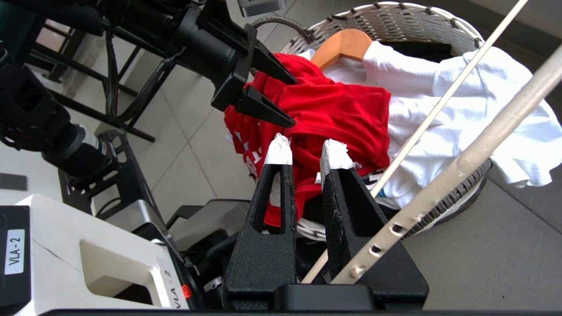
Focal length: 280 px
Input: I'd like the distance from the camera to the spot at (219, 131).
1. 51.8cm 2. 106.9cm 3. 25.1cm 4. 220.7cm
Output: 2.
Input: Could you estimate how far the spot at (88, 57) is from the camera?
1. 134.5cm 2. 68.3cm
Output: 1.
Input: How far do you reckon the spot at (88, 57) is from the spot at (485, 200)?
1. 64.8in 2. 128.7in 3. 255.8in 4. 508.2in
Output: 1.
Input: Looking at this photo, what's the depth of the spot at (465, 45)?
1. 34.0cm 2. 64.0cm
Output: 1.
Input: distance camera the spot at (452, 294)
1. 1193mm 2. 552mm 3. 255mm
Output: 2.
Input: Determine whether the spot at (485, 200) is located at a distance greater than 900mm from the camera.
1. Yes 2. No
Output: 2.
